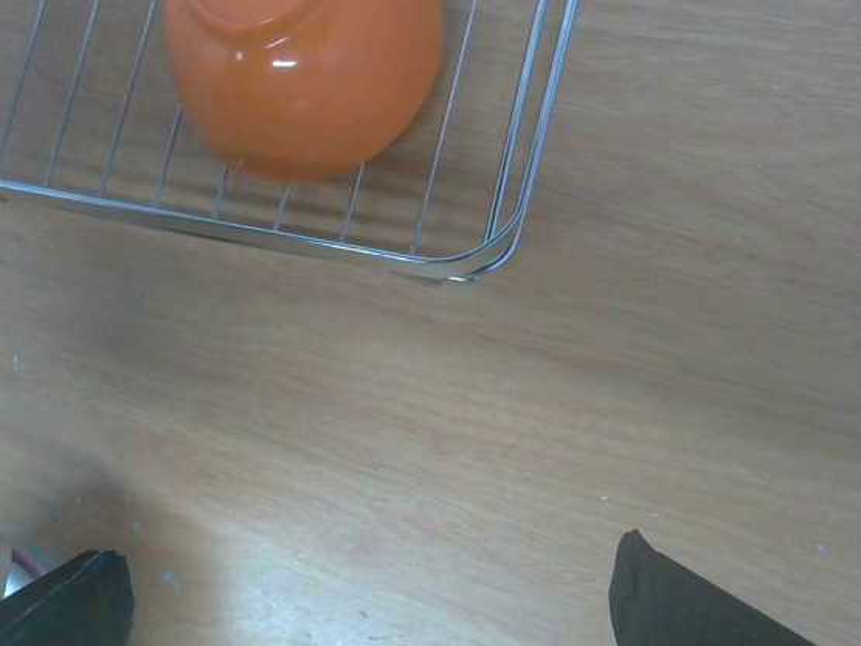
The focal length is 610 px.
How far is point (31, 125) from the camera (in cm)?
32.2
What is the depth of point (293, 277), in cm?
28.0
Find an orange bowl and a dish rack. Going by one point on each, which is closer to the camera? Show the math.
Orange bowl: pixel (298, 89), depth: about 21.7 cm
Dish rack: pixel (42, 101), depth: about 32.2 cm
Depths: 21.7 < 32.2
Answer: orange bowl
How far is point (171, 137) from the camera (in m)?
0.301
